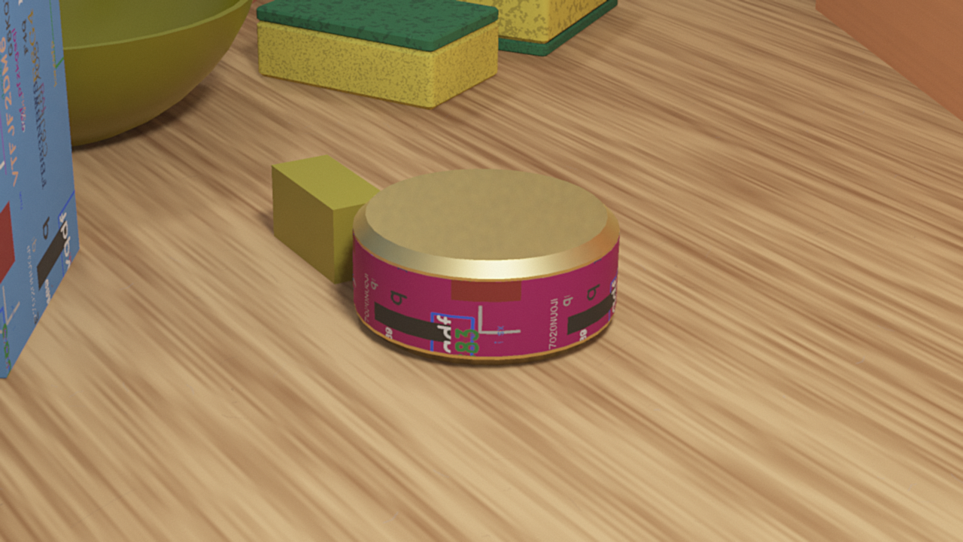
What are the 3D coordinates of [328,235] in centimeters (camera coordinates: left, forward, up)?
(5.1, 59.0, 1.2)

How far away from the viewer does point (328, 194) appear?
59.5cm

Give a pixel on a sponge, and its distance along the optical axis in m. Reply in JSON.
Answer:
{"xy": [380, 47], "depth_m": 0.758}

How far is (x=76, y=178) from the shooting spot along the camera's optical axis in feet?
2.226

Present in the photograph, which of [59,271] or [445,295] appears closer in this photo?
[445,295]

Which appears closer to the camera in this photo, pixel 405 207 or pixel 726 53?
pixel 405 207

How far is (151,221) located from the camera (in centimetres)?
64.1

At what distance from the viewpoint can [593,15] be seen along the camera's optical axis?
0.880 meters

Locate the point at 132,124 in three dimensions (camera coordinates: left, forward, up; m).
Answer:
(0.139, 0.707, 0.059)

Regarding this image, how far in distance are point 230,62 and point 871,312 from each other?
1.171 feet

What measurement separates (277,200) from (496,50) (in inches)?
8.07

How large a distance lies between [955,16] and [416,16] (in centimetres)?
23.2

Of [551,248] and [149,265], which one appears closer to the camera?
[551,248]

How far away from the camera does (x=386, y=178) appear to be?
68.4 centimetres

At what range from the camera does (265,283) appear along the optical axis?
0.594m

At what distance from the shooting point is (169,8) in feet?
2.583

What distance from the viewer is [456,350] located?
21.08 inches

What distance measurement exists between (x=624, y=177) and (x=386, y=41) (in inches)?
5.19
